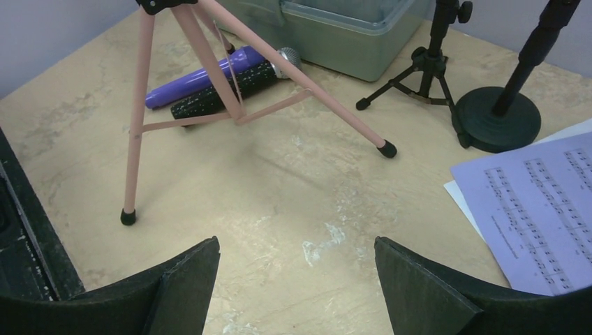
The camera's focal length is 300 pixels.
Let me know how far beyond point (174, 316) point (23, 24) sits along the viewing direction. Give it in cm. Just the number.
55.8
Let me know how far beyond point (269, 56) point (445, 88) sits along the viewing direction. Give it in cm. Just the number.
7.3
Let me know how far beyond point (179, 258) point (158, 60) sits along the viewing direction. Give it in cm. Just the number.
52.7
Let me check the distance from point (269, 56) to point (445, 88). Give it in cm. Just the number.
23.4
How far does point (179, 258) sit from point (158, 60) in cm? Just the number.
64.5
